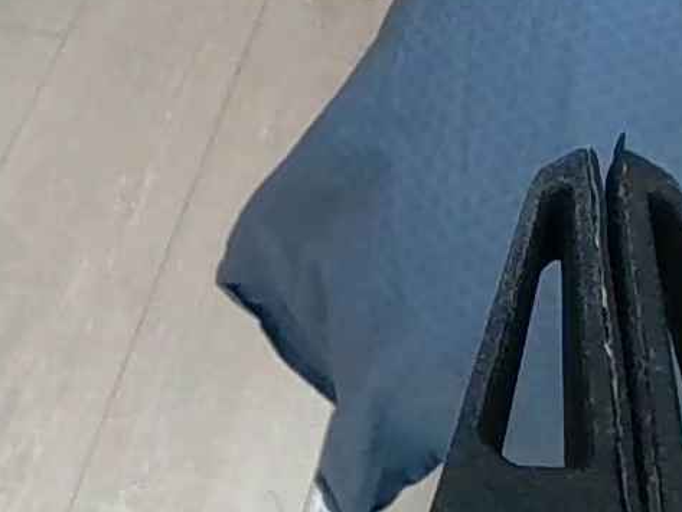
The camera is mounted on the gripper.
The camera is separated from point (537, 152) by 323 mm.
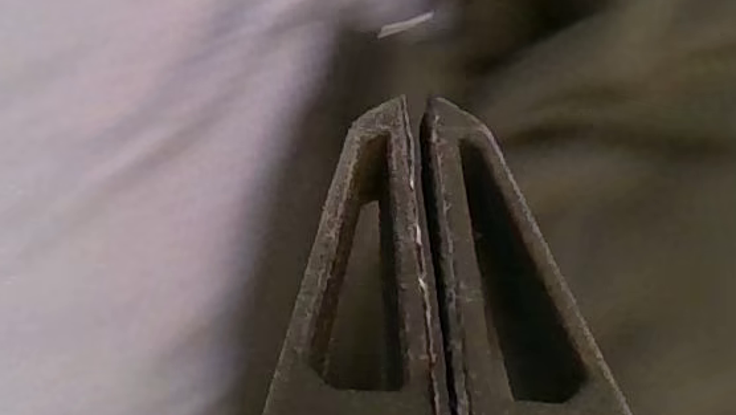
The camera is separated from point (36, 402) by 321 mm.
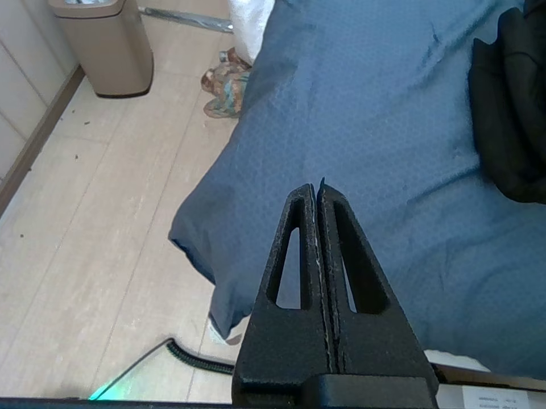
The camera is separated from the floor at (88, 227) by 750 mm.
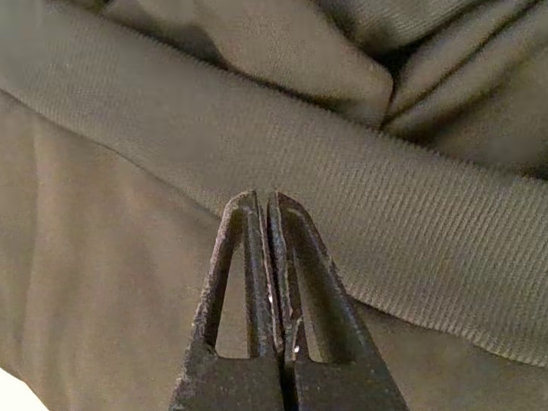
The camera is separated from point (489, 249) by 167 mm.
